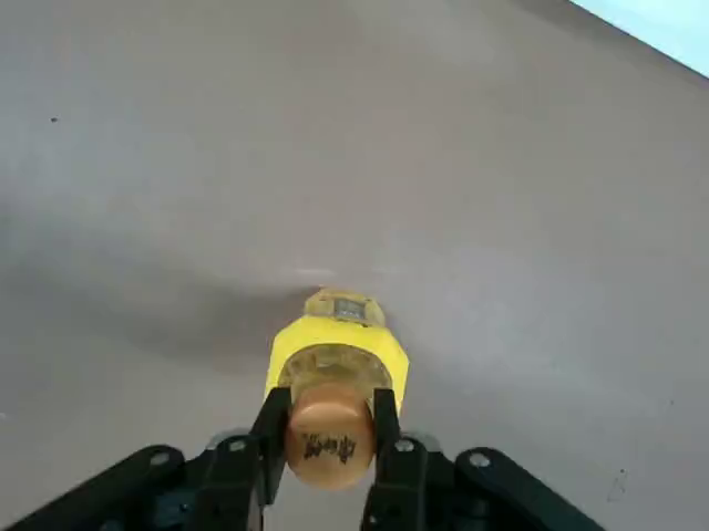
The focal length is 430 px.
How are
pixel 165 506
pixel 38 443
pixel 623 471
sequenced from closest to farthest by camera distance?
pixel 165 506 < pixel 38 443 < pixel 623 471

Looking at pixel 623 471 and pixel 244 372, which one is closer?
pixel 244 372

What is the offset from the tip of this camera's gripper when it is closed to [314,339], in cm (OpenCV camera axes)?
(-1.0, -2.2, 2.7)

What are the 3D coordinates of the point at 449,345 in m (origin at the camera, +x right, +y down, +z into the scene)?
(0.080, 0.064, 0.368)

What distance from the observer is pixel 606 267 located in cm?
39.6

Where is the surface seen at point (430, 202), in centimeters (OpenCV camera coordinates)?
(6.4, -5.9, 36.9)

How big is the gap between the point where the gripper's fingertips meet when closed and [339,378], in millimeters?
12

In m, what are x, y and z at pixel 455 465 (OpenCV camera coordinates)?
(0.025, 0.048, 0.106)

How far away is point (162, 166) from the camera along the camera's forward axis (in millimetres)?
334

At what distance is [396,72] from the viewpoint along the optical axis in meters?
0.37

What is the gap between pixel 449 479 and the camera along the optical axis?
104 mm

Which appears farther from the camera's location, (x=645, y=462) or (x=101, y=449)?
(x=645, y=462)

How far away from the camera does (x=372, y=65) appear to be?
0.36 meters

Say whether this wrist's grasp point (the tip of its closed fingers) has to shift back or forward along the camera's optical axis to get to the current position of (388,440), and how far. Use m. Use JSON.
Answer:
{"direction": "back", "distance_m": 0.042}

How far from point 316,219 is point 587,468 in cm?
33.1

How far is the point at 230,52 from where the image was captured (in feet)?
1.13

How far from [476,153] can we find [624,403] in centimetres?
26.8

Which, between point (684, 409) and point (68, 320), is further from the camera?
point (684, 409)

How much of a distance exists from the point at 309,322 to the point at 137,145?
0.771 ft

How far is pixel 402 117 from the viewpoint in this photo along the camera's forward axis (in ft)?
1.21

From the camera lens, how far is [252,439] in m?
0.11

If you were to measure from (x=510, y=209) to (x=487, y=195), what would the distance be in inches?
0.96

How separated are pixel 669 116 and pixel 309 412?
46.4 centimetres

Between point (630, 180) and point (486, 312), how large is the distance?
0.19 metres

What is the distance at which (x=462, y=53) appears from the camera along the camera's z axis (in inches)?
14.88

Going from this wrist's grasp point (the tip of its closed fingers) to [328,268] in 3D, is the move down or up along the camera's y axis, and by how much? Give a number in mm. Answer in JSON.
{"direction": "up", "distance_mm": 53}

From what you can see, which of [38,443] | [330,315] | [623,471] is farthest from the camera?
[623,471]
